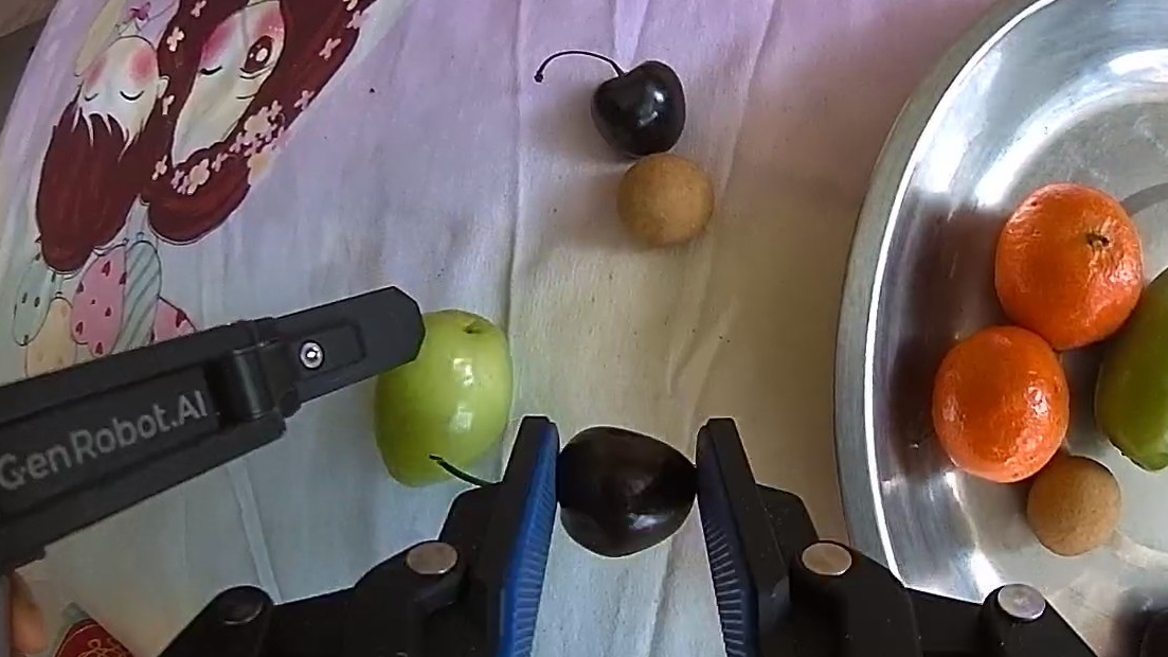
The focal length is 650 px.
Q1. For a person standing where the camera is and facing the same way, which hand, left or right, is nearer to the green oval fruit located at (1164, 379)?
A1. right

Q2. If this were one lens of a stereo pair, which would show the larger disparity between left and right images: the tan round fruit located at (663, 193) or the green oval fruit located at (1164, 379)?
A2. the green oval fruit

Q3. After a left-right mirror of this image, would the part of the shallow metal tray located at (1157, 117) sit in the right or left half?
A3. left

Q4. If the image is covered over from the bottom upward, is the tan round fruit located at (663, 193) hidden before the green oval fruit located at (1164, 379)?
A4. no

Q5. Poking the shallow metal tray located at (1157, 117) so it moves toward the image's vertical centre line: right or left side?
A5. right

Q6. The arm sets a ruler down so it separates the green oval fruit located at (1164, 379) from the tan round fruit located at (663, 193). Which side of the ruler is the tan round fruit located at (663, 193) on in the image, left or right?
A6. left

